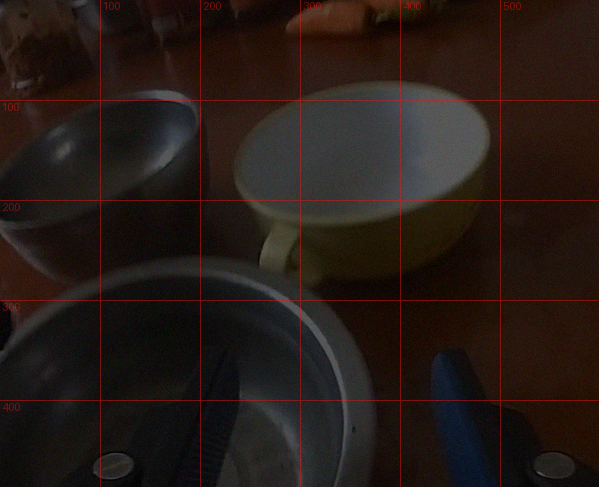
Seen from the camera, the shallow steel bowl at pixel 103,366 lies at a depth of 7.9 inches.
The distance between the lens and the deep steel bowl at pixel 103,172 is 11.2 inches.
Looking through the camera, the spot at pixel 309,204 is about 10.5 inches away.
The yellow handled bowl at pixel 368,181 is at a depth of 10.8 inches.
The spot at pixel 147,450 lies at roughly 3.3 inches from the camera.
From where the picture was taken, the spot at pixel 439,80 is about 14.5 inches away.
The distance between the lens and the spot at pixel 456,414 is 3.8 inches.
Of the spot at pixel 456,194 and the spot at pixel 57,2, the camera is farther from the spot at pixel 57,2.
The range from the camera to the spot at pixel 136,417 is 7.8 inches.
